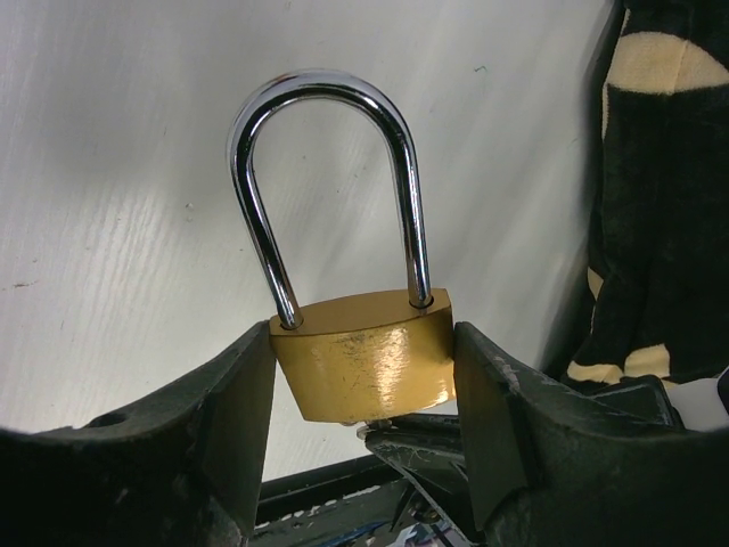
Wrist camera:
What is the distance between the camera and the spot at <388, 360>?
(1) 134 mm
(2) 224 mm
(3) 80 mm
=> (1)
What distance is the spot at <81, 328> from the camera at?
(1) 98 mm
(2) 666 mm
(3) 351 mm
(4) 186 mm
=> (4)
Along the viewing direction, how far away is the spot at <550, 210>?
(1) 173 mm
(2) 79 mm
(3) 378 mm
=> (3)
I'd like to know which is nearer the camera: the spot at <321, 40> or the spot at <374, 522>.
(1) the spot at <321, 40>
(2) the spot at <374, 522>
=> (1)
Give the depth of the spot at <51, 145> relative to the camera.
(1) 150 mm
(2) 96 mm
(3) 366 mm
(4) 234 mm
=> (1)
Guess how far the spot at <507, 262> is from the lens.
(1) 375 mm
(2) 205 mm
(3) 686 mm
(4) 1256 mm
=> (1)
